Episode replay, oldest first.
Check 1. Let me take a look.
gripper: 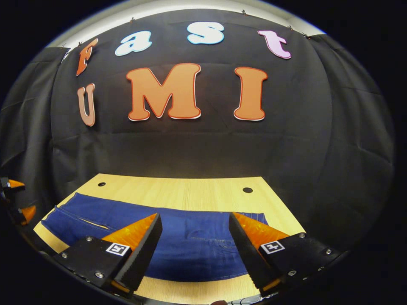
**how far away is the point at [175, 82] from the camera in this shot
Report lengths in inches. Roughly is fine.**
21 inches

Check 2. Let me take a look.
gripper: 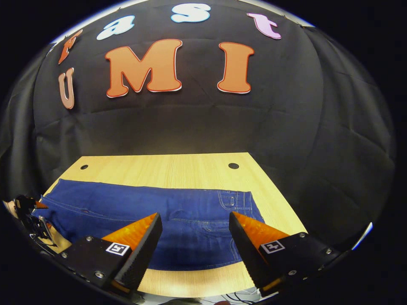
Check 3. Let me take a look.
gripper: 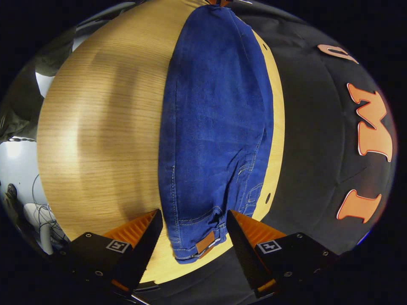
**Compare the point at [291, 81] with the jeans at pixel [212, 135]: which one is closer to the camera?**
the jeans at pixel [212, 135]

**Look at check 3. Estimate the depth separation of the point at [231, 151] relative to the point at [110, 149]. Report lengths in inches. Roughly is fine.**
4 inches

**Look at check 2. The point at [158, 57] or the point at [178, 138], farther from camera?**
the point at [178, 138]

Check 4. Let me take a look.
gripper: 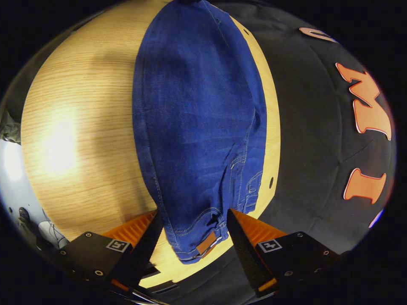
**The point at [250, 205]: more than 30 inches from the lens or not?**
no

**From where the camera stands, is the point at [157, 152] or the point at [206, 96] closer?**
the point at [157, 152]

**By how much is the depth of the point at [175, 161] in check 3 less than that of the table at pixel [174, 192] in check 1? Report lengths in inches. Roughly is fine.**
20 inches

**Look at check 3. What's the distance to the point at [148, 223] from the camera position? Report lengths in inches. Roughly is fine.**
4 inches

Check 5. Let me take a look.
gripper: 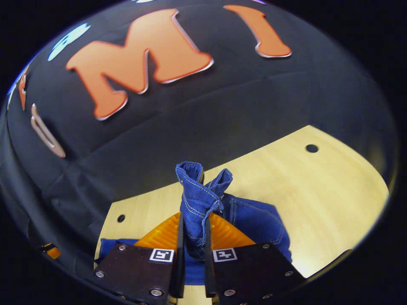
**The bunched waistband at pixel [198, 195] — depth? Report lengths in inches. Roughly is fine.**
5 inches

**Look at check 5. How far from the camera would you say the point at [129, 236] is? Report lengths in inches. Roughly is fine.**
15 inches

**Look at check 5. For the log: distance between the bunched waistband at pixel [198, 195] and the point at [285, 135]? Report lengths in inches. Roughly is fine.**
22 inches

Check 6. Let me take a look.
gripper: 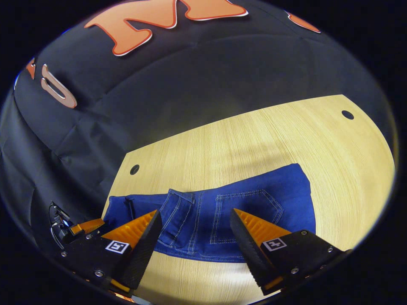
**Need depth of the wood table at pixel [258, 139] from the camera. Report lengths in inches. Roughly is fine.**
15 inches

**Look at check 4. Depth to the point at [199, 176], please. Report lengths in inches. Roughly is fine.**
6 inches

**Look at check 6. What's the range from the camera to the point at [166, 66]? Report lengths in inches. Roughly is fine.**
12 inches

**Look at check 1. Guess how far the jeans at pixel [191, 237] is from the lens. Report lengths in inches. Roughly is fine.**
14 inches

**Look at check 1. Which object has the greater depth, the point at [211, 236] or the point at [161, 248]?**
the point at [211, 236]

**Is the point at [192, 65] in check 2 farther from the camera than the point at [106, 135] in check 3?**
yes

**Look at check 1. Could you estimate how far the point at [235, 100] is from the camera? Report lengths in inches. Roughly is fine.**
23 inches

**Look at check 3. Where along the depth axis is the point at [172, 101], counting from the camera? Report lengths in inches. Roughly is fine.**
4 inches

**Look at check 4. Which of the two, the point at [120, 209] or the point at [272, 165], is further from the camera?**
the point at [272, 165]

